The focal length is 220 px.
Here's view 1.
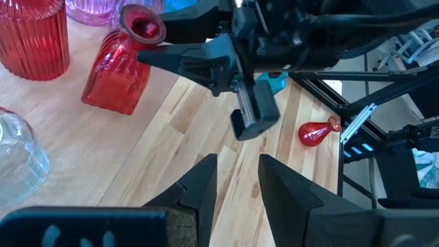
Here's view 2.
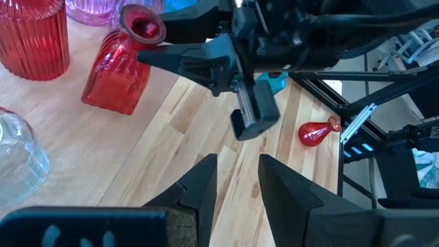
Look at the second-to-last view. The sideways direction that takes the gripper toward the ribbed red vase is left.
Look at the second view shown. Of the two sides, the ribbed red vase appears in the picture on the left.
